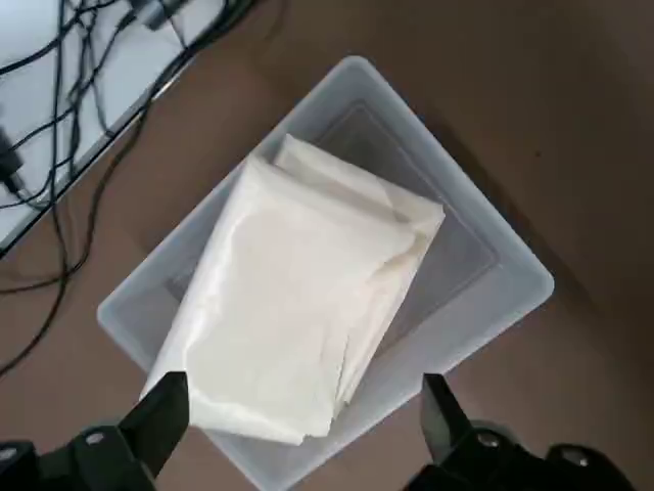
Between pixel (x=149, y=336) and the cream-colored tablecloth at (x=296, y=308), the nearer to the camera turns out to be the cream-colored tablecloth at (x=296, y=308).
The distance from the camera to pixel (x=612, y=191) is 37.8 centimeters.
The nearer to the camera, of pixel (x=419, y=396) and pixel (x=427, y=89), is pixel (x=427, y=89).
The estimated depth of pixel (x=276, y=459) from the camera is 40.7 centimeters.
